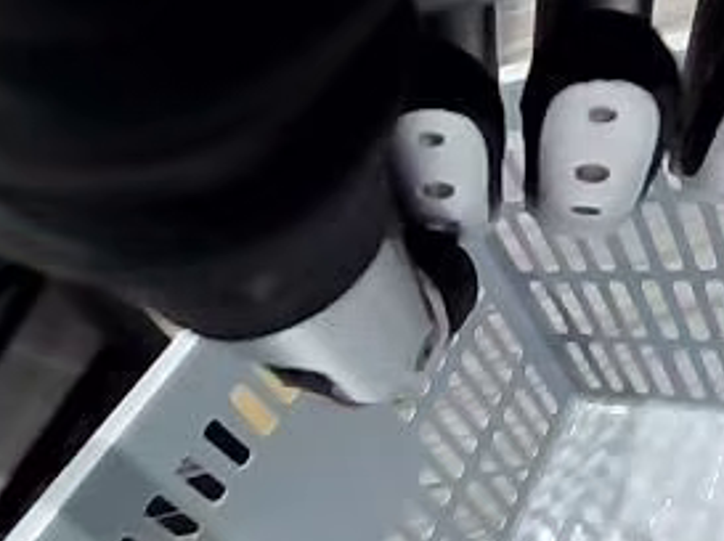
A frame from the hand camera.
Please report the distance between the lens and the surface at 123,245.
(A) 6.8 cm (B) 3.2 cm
A
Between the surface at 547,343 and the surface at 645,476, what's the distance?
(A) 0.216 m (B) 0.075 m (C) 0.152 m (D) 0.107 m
B
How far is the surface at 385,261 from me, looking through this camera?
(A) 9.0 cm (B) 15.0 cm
A
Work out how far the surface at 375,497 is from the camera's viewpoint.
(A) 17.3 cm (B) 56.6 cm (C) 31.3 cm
C
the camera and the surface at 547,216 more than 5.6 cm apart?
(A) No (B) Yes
B
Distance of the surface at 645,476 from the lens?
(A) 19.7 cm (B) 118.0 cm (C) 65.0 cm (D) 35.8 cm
D
